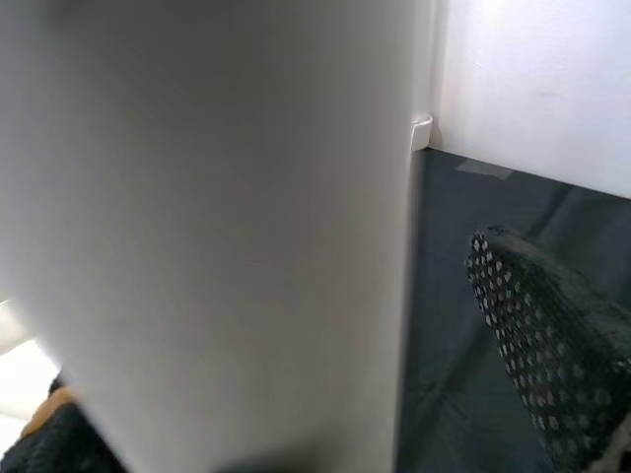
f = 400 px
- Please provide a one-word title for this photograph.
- Obstructed
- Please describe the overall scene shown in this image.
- A large, pale grey, smooth surface fills much of the view at close range. To the right are a dark floor covering, a white wall and a black item dotted with small pale spots. Dark material and a patch of orange-brown appear at the lower left, beside a bright area.
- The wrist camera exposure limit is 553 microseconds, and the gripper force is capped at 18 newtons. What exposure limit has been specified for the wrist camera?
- The exposure limit for the wrist camera is 553 microseconds.
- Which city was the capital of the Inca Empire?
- The capital of the Inca Empire was Cusco.
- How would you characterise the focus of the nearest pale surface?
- Blurred and out of focus.
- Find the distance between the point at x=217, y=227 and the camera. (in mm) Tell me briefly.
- Close to 49 mm.
